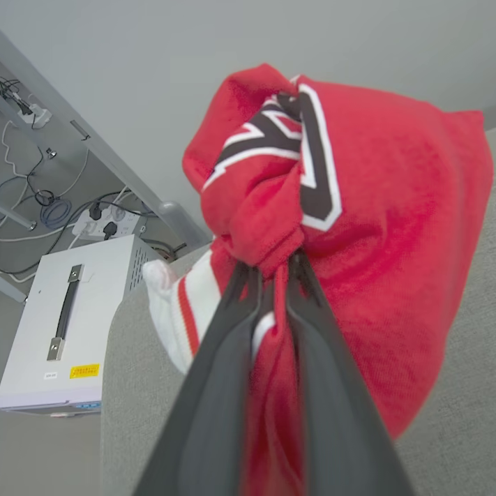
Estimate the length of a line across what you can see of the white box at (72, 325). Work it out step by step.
Real size ≈ 35.3 cm
Endpoints: (38, 412), (108, 239)
Size in the image = sqrt((108 - 38)^2 + (412 - 239)^2) = 187 px
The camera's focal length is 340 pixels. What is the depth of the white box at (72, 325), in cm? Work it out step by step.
Depth = focal length * real size / size in the image = 340 * 35.3 / 187 = 64.2 cm
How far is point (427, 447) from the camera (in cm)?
23.9
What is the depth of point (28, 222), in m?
1.12
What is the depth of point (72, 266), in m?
0.74
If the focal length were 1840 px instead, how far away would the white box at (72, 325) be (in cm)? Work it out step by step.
Depth = focal length * real size / size in the image = 1840 * 35.3 / 187 = 347.3 cm
